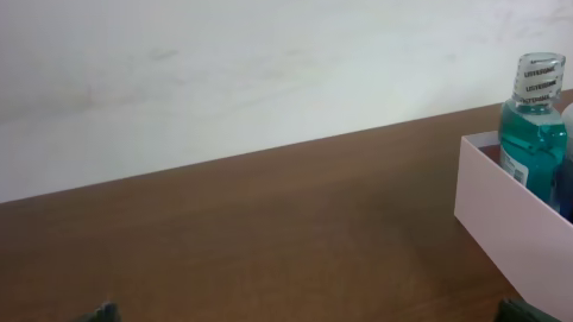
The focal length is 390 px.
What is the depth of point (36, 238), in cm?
47.4
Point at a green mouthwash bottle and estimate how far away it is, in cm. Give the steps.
Location: (533, 131)
Endpoints: (499, 127), (564, 127)
Apparent span = 564 - 499 = 65 px
Physical span ≈ 4.8 cm
Depth = focal length * physical span / apparent span = 390 * 4.8 / 65 = 28.8 cm
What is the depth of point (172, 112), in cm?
57.7
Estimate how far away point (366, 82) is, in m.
0.630
